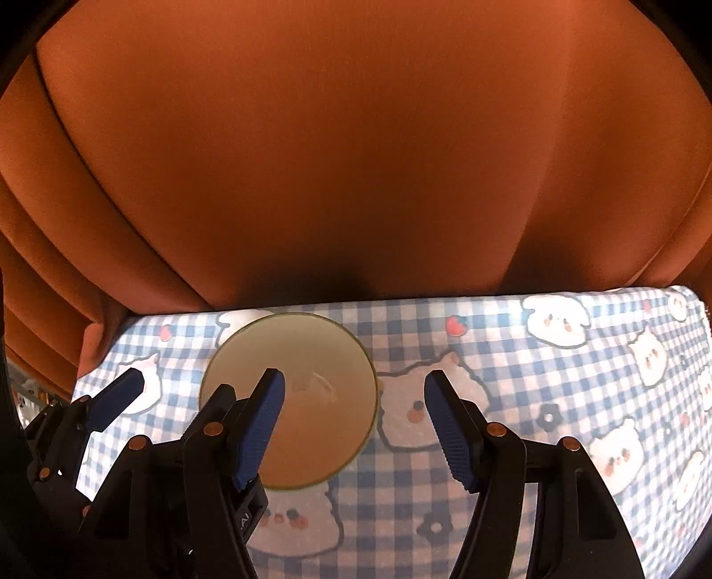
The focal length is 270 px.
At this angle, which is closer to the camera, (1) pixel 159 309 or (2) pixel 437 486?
(2) pixel 437 486

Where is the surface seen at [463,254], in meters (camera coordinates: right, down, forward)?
(0.099, -0.046, 0.231)

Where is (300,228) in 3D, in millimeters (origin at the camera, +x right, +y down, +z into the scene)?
(-42, -60, 207)

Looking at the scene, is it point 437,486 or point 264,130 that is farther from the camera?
point 437,486

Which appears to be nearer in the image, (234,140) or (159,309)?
(234,140)

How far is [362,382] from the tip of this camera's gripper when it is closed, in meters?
0.046

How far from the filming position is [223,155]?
14.5cm

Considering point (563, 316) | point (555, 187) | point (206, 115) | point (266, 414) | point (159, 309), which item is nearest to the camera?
point (266, 414)

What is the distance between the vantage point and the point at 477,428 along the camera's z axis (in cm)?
7.4

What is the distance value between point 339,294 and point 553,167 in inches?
9.20

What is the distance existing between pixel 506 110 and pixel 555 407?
253mm

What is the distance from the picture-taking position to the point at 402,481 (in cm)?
18.4

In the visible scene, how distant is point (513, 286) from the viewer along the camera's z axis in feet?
0.883

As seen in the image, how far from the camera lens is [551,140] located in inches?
4.95

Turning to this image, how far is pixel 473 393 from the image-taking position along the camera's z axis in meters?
0.221

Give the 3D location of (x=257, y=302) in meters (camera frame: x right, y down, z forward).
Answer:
(-0.108, -0.004, 0.295)

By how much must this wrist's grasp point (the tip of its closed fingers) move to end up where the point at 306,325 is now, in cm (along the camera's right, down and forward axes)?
(-3.6, -2.2, 7.0)

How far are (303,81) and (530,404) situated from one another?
0.303m

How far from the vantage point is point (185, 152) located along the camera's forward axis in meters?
0.137

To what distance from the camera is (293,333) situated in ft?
0.661

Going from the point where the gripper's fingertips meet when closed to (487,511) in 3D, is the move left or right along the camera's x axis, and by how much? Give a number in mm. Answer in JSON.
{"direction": "right", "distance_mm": 29}

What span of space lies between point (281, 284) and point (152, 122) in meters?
0.194

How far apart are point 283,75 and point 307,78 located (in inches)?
0.53

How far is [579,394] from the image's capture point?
0.655 feet

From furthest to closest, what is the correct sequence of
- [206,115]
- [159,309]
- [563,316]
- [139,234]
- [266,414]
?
[159,309]
[563,316]
[139,234]
[206,115]
[266,414]

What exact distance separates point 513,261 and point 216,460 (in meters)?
0.278

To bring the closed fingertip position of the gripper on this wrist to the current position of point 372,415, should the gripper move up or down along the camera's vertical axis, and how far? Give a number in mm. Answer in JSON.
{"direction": "down", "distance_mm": 28}
